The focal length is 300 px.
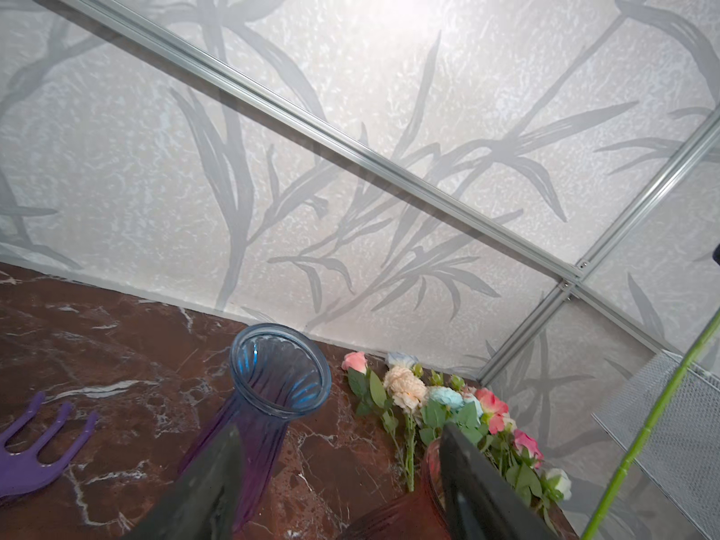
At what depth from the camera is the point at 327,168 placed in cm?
55.1

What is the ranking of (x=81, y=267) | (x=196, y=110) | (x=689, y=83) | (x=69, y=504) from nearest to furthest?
(x=69, y=504) → (x=196, y=110) → (x=81, y=267) → (x=689, y=83)

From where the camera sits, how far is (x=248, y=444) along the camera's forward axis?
283mm

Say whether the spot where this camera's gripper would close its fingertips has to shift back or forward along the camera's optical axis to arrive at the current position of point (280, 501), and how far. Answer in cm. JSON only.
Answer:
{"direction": "forward", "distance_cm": 30.2}

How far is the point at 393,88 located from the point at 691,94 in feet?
2.124

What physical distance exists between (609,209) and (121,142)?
40.57 inches

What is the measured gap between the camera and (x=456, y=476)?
84 mm

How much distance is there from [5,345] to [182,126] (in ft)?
1.193

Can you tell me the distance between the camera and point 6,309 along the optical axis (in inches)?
15.30

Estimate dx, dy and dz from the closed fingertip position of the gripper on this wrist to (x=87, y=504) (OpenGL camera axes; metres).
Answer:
(-0.276, -0.177, -0.198)

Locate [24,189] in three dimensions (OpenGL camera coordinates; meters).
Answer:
(-0.520, 0.117, -0.429)

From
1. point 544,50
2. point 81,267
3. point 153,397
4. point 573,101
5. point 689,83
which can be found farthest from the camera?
point 689,83

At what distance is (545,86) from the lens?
0.584m

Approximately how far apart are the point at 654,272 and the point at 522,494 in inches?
21.63

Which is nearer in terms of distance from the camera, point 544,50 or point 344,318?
point 544,50

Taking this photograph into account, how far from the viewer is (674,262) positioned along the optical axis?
2.332ft

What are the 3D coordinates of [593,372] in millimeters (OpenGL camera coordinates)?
(561, -233, -776)

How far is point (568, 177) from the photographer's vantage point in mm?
706

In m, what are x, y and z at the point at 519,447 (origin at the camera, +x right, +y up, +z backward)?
(0.346, -0.364, -0.692)

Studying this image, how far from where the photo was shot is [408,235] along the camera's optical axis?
26.56 inches

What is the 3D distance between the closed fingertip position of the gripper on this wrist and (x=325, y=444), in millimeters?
463

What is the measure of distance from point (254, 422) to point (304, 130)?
15.44 inches

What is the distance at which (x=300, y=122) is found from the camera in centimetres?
47.2

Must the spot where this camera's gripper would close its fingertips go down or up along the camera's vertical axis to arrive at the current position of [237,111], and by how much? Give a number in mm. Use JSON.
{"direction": "up", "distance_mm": 285}

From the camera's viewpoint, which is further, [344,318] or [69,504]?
[344,318]

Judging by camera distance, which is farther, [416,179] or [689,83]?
[689,83]

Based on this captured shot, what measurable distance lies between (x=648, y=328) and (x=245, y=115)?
0.926 m
